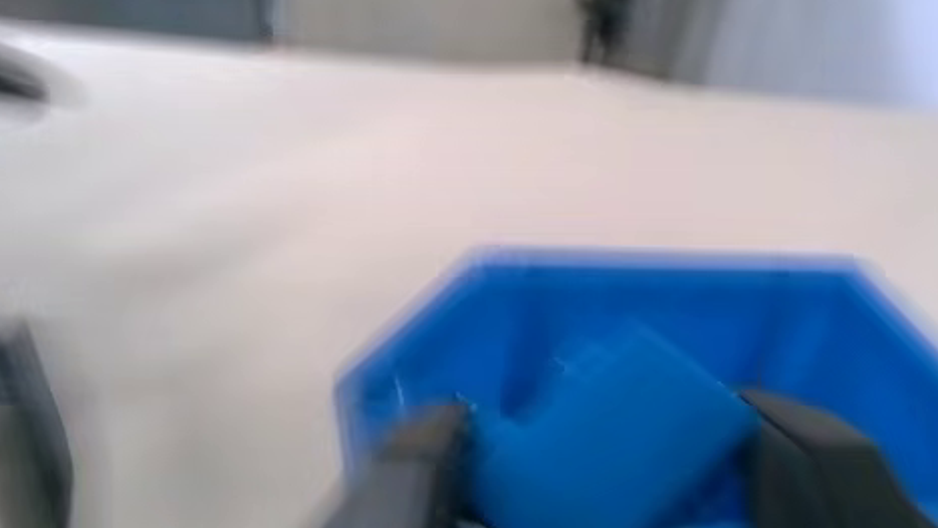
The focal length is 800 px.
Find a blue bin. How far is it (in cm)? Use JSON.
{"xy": [808, 332], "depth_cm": 28.6}
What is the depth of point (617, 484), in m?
0.09
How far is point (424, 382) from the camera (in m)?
0.24
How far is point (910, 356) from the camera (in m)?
0.26
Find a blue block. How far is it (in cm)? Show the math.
Pixel: (633, 428)
Opposite edges: (548, 394), (666, 514)
Size in pixels = √((666 - 548)² + (514 - 394)²) = 168 px
Actual size ≈ 1.9 cm
Distance from the camera = focal length · actual size / size in pixels = 800 · 1.9 / 168 = 9.0 cm
